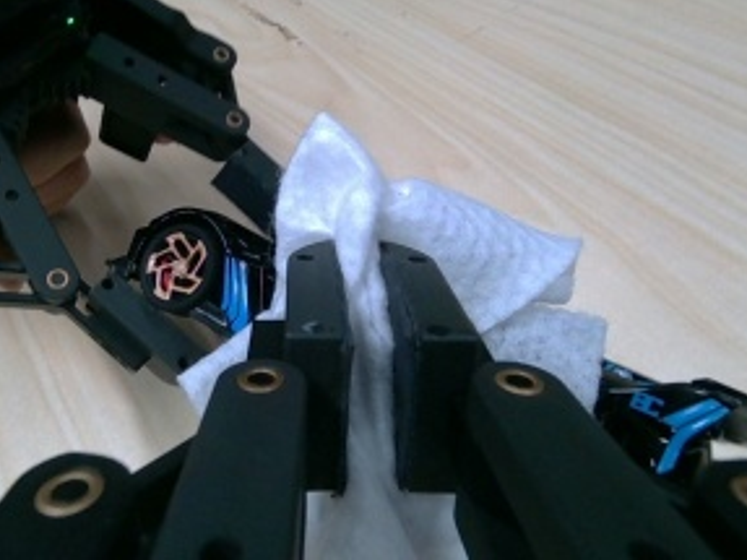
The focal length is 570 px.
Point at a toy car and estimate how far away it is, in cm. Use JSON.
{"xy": [196, 261], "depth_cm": 13.3}
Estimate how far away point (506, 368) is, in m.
0.070
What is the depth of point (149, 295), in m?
0.139
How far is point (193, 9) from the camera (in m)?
0.350
